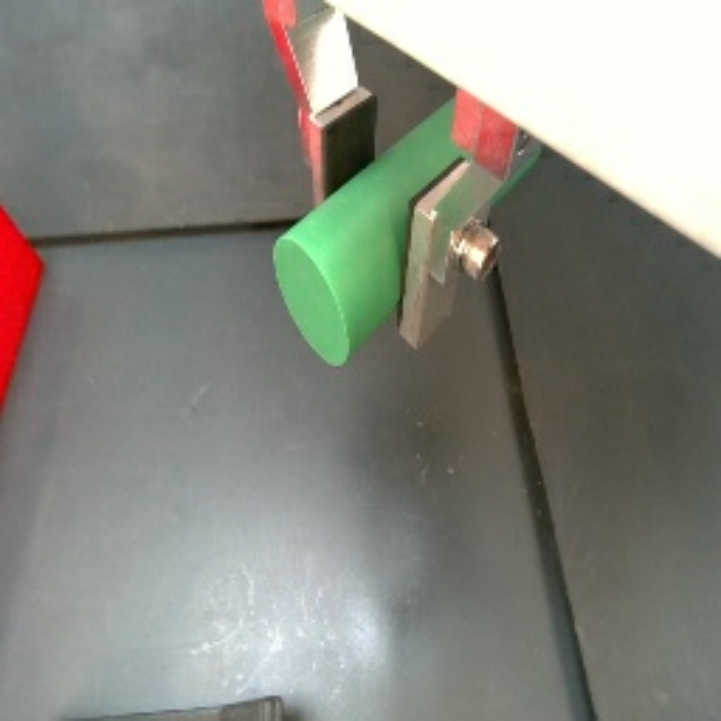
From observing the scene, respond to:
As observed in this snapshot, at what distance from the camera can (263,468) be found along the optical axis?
0.744 ft

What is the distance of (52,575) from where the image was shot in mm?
210

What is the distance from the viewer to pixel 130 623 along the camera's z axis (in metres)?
0.200

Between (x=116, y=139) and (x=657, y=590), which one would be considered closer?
(x=657, y=590)

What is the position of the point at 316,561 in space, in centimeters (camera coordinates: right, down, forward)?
(-1.7, 7.0, 20.7)

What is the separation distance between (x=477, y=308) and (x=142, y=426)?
0.196 meters

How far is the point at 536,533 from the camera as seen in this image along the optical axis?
20.7cm

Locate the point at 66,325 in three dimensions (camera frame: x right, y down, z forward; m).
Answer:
(-0.176, -0.018, 0.269)

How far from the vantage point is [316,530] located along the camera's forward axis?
0.213 meters

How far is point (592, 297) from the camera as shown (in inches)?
8.27

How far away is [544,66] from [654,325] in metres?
0.159

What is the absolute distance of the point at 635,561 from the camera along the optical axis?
171 millimetres

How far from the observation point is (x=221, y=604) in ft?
0.663

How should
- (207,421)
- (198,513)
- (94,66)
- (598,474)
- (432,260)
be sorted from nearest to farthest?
1. (432,260)
2. (598,474)
3. (198,513)
4. (207,421)
5. (94,66)

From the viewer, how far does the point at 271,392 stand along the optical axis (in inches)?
9.60

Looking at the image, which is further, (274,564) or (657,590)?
(274,564)

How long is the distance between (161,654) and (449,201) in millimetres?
187

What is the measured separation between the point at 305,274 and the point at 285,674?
0.134 meters

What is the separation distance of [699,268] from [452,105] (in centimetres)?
11.5

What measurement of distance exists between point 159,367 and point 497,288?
7.94 inches

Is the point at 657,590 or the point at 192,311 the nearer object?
the point at 657,590

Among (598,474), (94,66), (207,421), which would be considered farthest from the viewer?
(94,66)

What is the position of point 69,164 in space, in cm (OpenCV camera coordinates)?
(-18.1, -9.5, 27.9)
